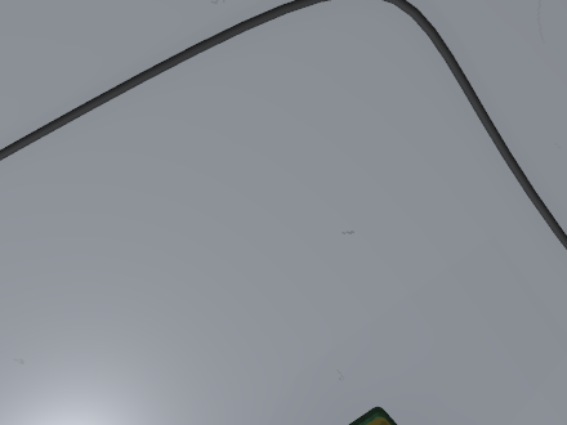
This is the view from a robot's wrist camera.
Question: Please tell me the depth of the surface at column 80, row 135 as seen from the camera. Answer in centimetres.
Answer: about 22.1 cm

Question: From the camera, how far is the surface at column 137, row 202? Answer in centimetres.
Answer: about 22.8 cm

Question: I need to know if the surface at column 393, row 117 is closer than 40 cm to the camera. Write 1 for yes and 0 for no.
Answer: 1

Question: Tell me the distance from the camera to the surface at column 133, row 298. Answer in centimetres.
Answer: about 23.9 cm

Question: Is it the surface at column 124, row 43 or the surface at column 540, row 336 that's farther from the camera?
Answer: the surface at column 540, row 336

